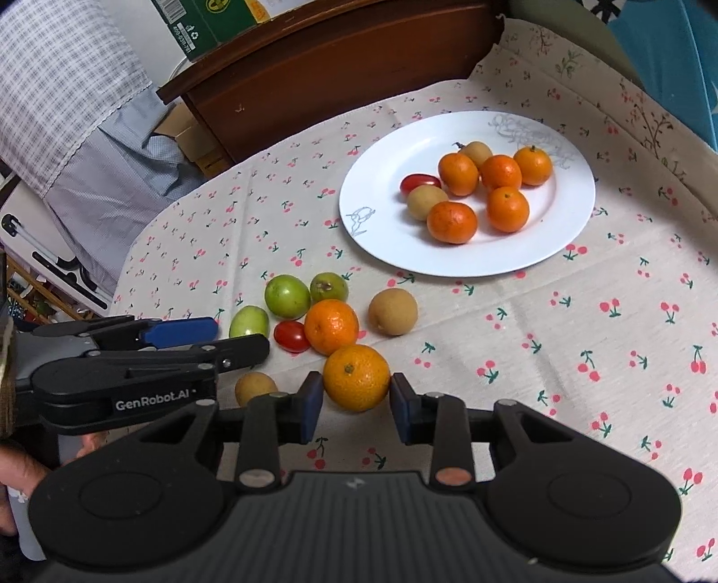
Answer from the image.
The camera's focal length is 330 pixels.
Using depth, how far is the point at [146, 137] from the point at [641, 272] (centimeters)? 76.0 cm
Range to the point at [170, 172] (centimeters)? 58.3 cm
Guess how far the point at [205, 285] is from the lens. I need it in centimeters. 29.7 cm
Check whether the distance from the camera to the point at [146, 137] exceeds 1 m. no
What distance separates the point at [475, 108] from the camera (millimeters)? 308 mm
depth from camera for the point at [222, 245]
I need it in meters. 0.321 m
